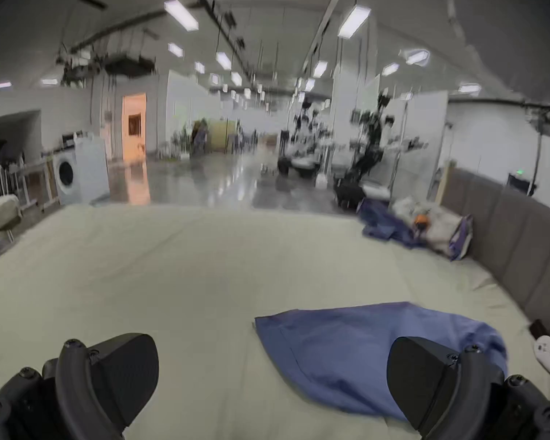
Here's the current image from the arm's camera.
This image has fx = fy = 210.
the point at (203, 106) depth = 587.4 cm
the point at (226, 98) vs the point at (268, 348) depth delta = 577.4 cm
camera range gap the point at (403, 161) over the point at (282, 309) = 235.5 cm
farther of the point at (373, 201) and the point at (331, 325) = the point at (373, 201)
